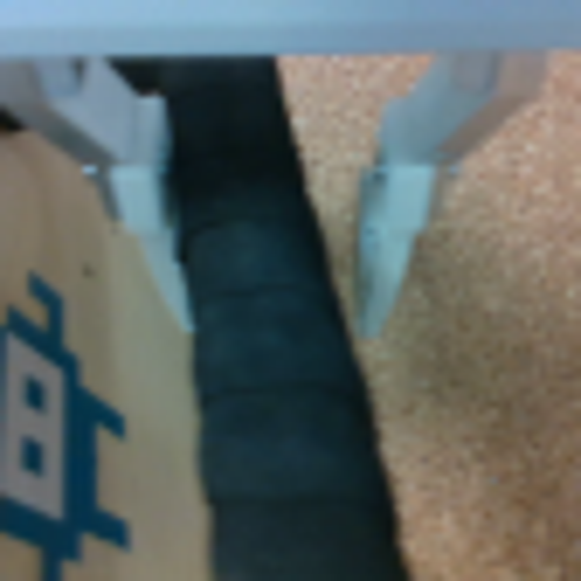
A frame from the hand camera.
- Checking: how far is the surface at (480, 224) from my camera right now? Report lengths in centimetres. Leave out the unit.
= 29.9
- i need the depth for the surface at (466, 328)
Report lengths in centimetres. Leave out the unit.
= 28.2
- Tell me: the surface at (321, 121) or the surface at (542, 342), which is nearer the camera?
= surface at (542, 342)
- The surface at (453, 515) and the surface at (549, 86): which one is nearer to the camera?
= surface at (453, 515)
